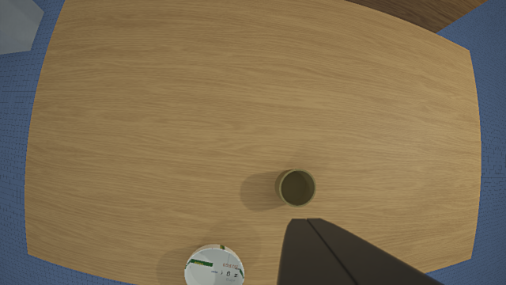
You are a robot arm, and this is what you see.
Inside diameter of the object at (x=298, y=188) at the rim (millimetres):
52 mm
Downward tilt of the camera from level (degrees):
81°
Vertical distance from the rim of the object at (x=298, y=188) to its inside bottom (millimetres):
38 mm
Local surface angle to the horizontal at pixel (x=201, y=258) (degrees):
0°
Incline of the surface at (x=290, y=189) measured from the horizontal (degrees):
0°
